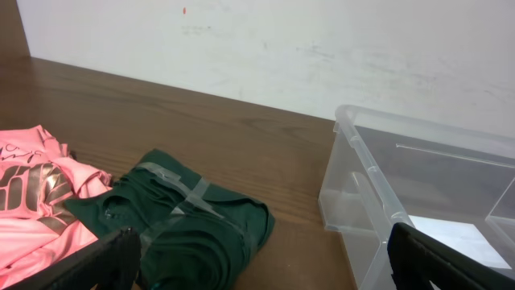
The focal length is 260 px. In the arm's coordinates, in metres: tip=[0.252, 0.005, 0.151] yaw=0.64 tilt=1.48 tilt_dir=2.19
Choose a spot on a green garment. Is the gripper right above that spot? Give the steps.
Green garment: pixel (204, 233)
Where the gripper would land: below the image
Offset right in the image ≈ -0.023 m
Offset up in the image ≈ 0.083 m
Image right, in the arm's axes = (cos(yaw), sin(yaw)) = (cos(0.64), sin(0.64)) = (0.802, 0.597)
Image up, in the arm's axes = (-sin(yaw), cos(yaw)) = (-0.597, 0.802)
Move = offset right × image right + offset up × image up = -0.023 × (0.802, 0.597) + 0.083 × (-0.597, 0.802) = (-0.068, 0.053) m
Target = tip + move = (0.252, 0.005) + (-0.068, 0.053) = (0.184, 0.058) m
Distance to move = √((-0.068)² + 0.053²) = 0.086 m
Lined up (within 0.02 m)? 0.086 ≥ 0.02, so no
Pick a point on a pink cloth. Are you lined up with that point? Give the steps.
Pink cloth: pixel (45, 178)
Where the gripper would land: below the image
Offset right in the image ≈ -0.184 m
Offset up in the image ≈ 0.132 m
Image right, in the arm's axes = (cos(yaw), sin(yaw)) = (cos(0.64), sin(0.64)) = (0.802, 0.597)
Image up, in the arm's axes = (-sin(yaw), cos(yaw)) = (-0.597, 0.802)
Move = offset right × image right + offset up × image up = -0.184 × (0.802, 0.597) + 0.132 × (-0.597, 0.802) = (-0.226, -0.004) m
Target = tip + move = (0.252, 0.005) + (-0.226, -0.004) = (0.026, 0.001) m
Distance to move = √((-0.226)² + (-0.004)²) = 0.226 m
Lined up (within 0.02 m)? 0.226 ≥ 0.02, so no
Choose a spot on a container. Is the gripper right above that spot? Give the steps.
Container: pixel (421, 173)
Where the gripper would land: below the image
Offset right in the image ≈ 0.254 m
Offset up in the image ≈ 0.229 m
Image right, in the arm's axes = (cos(yaw), sin(yaw)) = (cos(0.64), sin(0.64)) = (0.802, 0.597)
Image up, in the arm's axes = (-sin(yaw), cos(yaw)) = (-0.597, 0.802)
Move = offset right × image right + offset up × image up = 0.254 × (0.802, 0.597) + 0.229 × (-0.597, 0.802) = (0.067, 0.335) m
Target = tip + move = (0.252, 0.005) + (0.067, 0.335) = (0.319, 0.340) m
Distance to move = √(0.067² + 0.335²) = 0.342 m
Lined up (within 0.02 m)? 0.342 ≥ 0.02, so no
